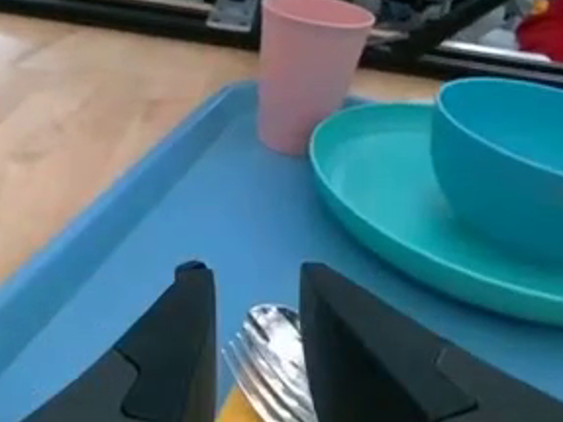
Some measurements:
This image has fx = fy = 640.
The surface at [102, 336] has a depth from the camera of 301 millimeters.
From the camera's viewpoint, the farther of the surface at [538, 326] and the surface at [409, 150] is the surface at [409, 150].
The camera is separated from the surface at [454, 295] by 357 millimeters.
